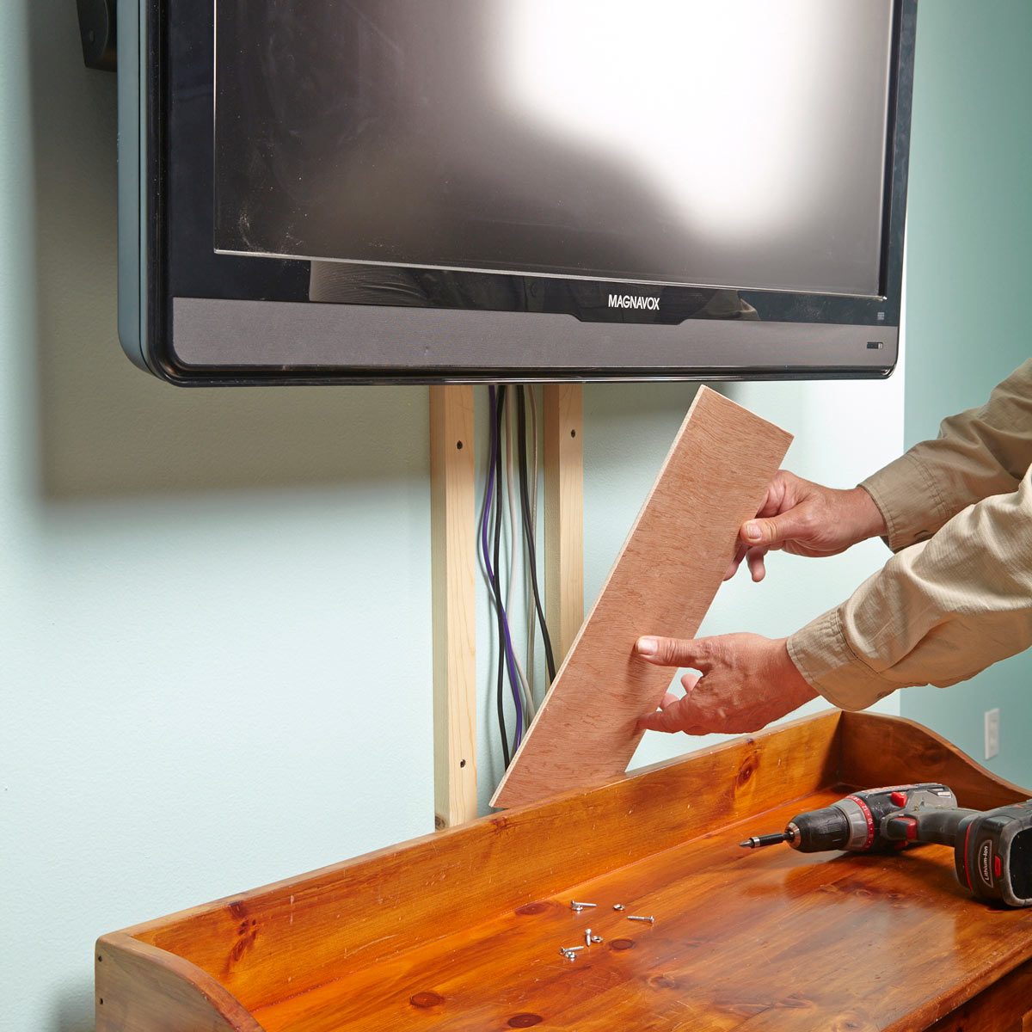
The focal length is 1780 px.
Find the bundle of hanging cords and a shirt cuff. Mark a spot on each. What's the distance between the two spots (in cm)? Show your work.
Bundle of hanging cords: pixel (492, 564), depth ≈ 183.8 cm
Shirt cuff: pixel (835, 665), depth ≈ 169.0 cm
Offset in the image plane ≈ 33.9 cm
Depth offset = 183.8 − 169.0 = 14.8 cm
Distance = √(offset in the image plane² + depth offset²) = √(33.9² + 14.8²) = 37.0 cm
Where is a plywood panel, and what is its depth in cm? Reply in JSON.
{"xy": [649, 600], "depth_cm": 175.5}
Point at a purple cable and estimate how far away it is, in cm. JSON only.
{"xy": [489, 569], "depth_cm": 183.4}
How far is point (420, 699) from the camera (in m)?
1.785
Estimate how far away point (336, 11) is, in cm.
147.3
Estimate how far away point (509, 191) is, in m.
1.605
